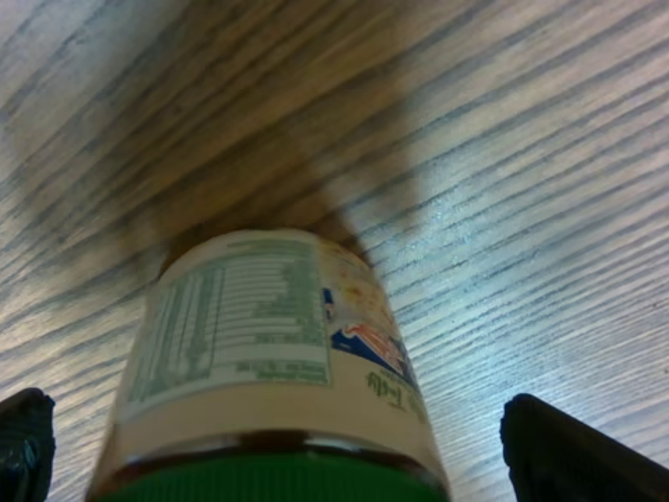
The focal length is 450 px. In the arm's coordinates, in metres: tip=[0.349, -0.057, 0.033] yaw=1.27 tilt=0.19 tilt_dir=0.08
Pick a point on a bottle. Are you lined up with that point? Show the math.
Bottle: pixel (271, 412)
Spot straight below the gripper: (280, 295)
Offset right in the picture ≈ -0.004 m
Offset up in the picture ≈ 0.024 m (measured parallel to the ground, though from here the point appears below the landing spot)
Picture right, in the arm's axes = (cos(yaw), sin(yaw)) = (cos(1.27), sin(1.27)) = (0.296, 0.955)
Picture up, in the arm's axes = (-sin(yaw), cos(yaw)) = (-0.955, 0.296)
Move = offset right × picture right + offset up × picture up = -0.004 × (0.296, 0.955) + 0.024 × (-0.955, 0.296) = (-0.024, 0.003) m
Goal = tip + move = (0.349, -0.057) + (-0.024, 0.003) = (0.325, -0.054) m
Length of the move = √((-0.024)² + 0.003²) = 0.024 m
Lined up (within 0.02 m)? 0.024 ≥ 0.02, so no
